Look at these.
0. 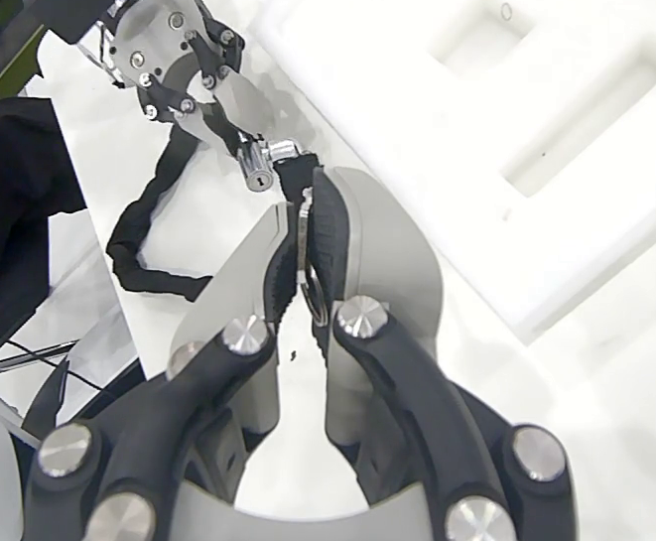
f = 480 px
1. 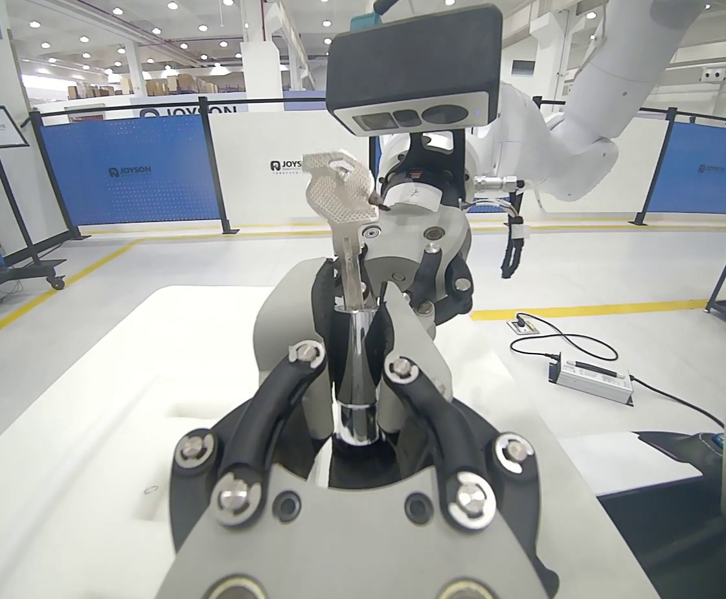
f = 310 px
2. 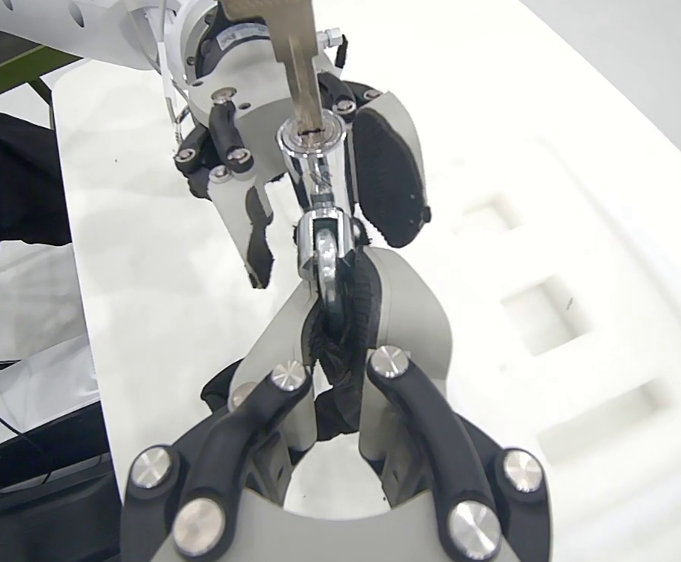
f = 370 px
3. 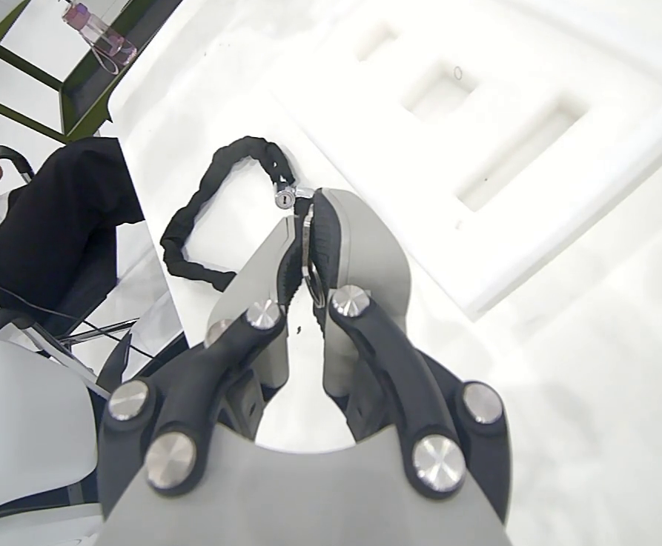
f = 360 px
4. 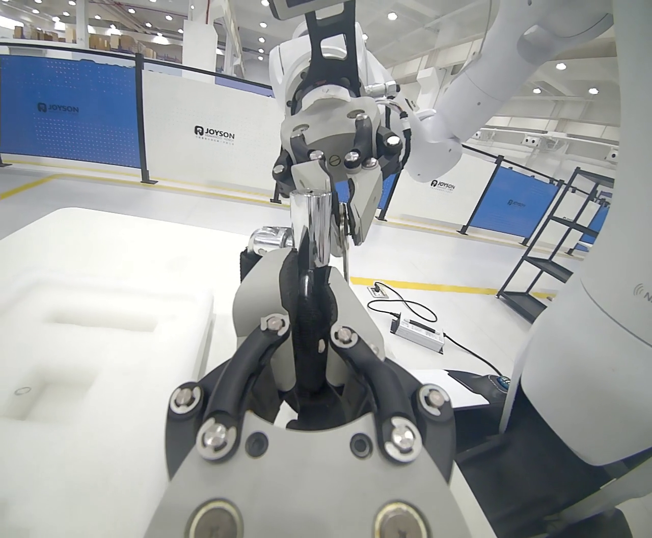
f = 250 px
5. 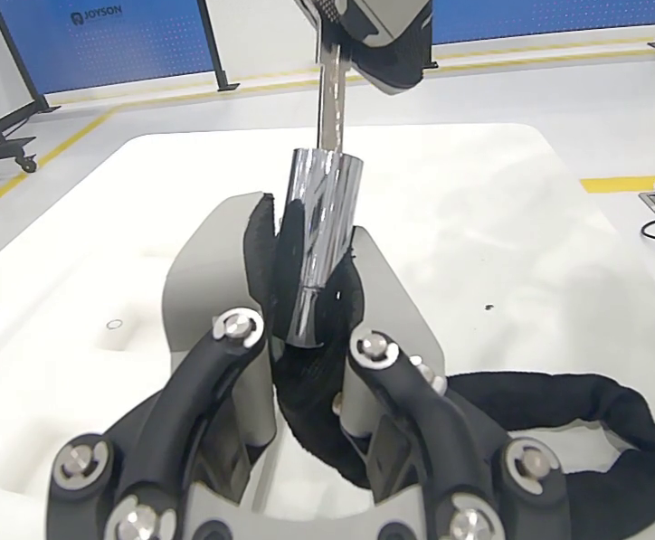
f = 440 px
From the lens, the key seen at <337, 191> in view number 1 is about 4.6 in away.
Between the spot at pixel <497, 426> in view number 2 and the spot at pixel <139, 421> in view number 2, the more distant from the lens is the spot at pixel <139, 421> in view number 2.
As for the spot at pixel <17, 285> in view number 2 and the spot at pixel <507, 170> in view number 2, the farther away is the spot at pixel <17, 285> in view number 2.
